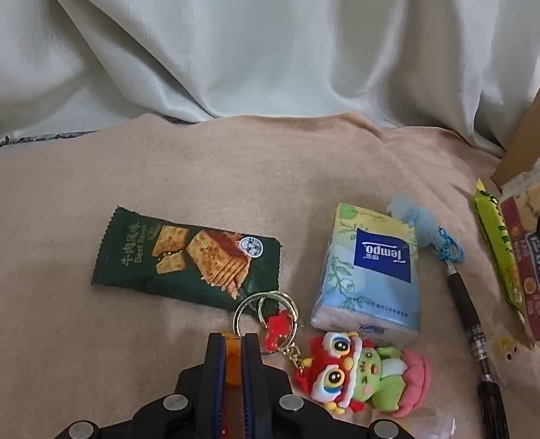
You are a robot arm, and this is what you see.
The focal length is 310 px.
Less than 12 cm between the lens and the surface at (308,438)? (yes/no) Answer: yes
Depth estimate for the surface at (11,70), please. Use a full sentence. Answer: The distance from the camera to the surface at (11,70) is 17.3 cm.
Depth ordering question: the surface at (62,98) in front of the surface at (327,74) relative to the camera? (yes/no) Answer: yes
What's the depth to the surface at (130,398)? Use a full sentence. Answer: The distance between the lens and the surface at (130,398) is 10.4 cm.
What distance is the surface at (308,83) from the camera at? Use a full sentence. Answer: The surface at (308,83) has a depth from the camera of 30.7 cm.
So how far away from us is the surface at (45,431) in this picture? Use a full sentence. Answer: The picture puts the surface at (45,431) at a depth of 8.2 cm.
